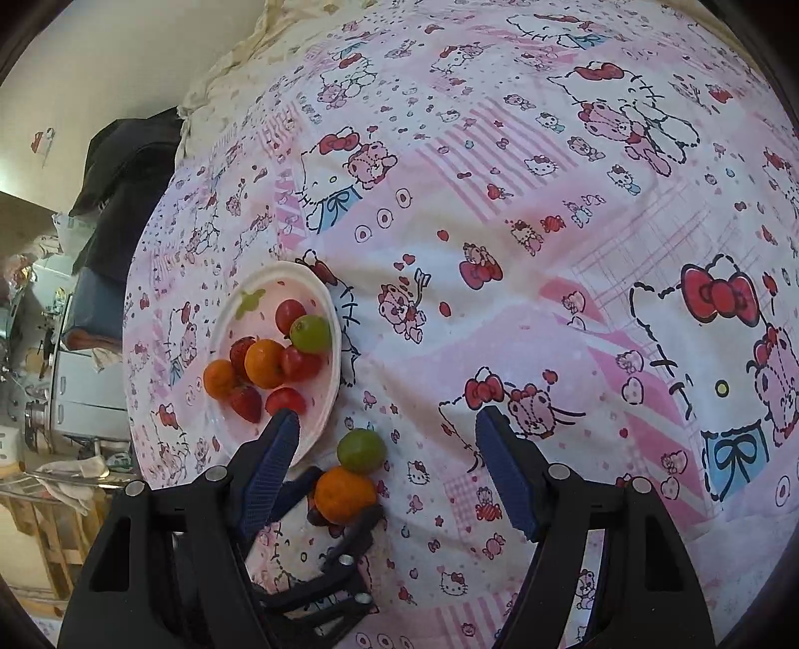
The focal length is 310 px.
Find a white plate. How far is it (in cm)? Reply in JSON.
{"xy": [335, 350], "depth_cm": 22.7}
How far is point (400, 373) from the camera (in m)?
0.196
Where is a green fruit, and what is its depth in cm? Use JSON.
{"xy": [361, 451], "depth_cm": 19.5}
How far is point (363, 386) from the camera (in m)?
0.219
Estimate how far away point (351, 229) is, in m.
0.247
